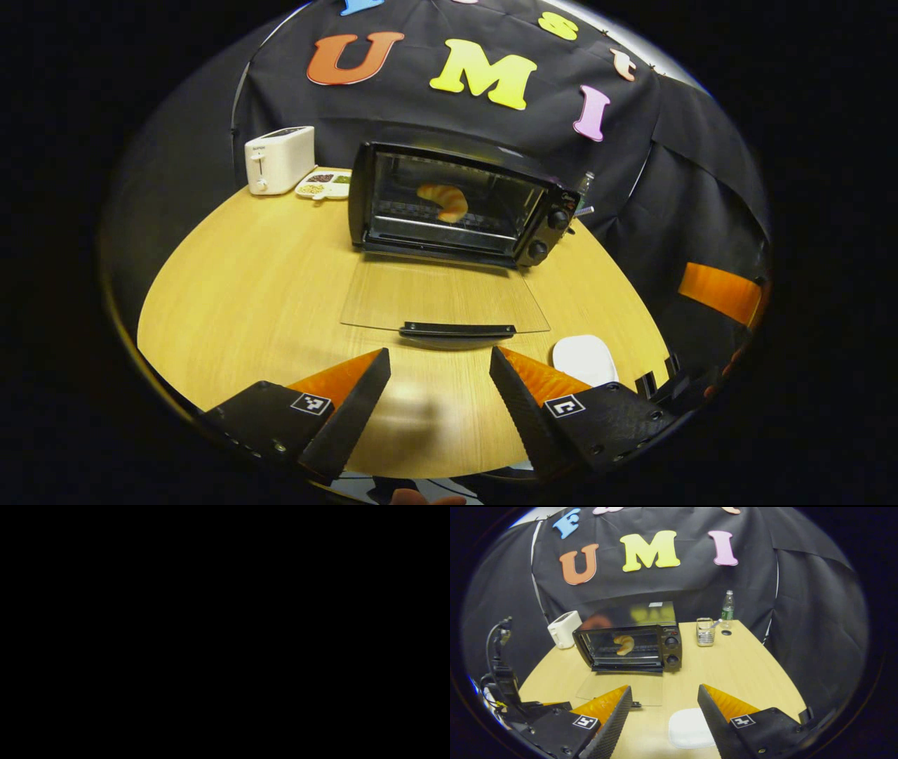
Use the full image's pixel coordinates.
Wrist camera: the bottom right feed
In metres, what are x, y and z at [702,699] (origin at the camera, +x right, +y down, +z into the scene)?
(0.031, 0.078, 0.124)

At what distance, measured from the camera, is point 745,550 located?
0.68 m

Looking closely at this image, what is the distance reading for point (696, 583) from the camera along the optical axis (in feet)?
2.60

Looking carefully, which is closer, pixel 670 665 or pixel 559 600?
pixel 670 665

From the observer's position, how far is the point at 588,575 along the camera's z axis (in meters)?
0.68

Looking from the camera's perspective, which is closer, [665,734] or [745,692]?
[665,734]

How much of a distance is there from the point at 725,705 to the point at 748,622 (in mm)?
1030

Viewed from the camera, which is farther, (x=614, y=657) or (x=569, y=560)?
(x=569, y=560)

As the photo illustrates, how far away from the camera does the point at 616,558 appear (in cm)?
66.6

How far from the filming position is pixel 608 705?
94 mm

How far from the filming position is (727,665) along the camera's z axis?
1.546 feet

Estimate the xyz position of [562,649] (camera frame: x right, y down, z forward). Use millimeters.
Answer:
(-603, 98, 553)

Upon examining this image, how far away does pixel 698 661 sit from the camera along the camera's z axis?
1.638ft

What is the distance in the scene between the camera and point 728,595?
65.1 centimetres

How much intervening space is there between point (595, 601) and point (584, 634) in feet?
1.66

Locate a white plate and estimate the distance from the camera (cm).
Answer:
(688, 729), 25.7 cm

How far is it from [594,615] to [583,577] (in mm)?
482

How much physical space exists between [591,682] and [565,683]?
4.67 inches
